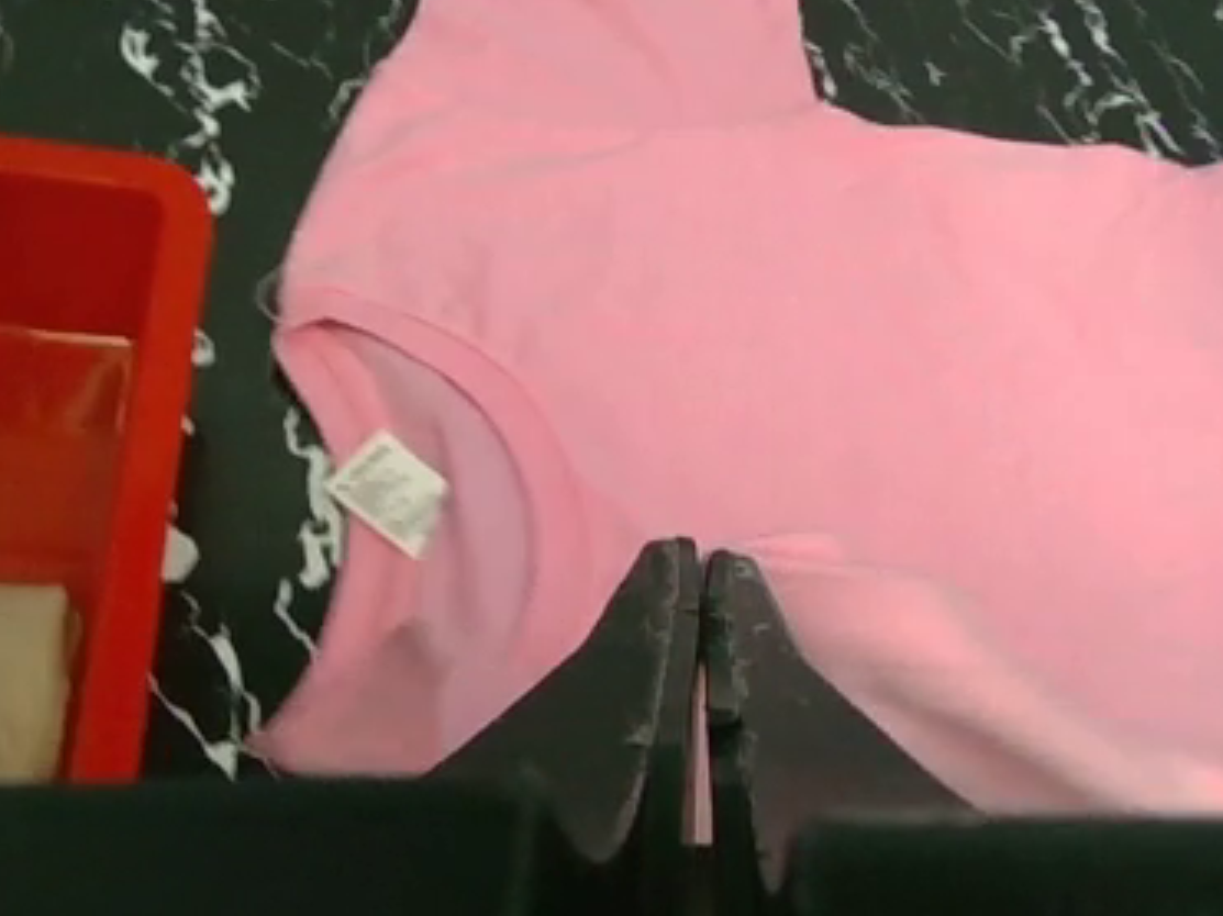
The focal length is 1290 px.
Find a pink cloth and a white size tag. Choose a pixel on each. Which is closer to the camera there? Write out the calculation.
Pink cloth: pixel (1148, 476), depth ≈ 56.4 cm
White size tag: pixel (384, 482), depth ≈ 44.5 cm
Comparison: 44.5 < 56.4
Answer: white size tag
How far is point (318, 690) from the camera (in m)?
0.40
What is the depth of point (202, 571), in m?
0.41
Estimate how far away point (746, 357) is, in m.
0.53
